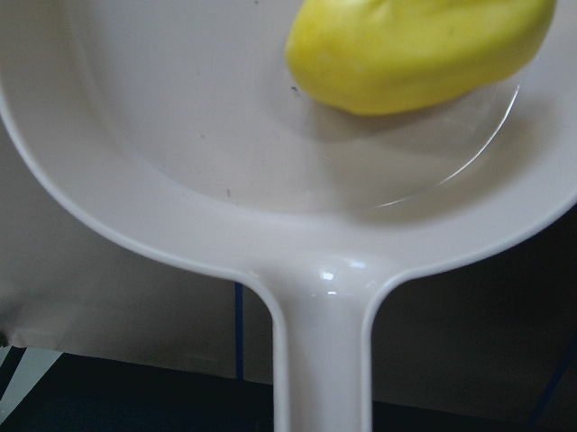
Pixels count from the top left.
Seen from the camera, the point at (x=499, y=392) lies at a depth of 52 cm.
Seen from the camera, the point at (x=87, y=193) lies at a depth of 14 cm.
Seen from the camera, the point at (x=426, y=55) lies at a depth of 14 cm.
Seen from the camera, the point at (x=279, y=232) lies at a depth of 16 cm.
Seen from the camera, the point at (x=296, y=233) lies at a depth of 16 cm.
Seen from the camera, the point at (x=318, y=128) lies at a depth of 17 cm.
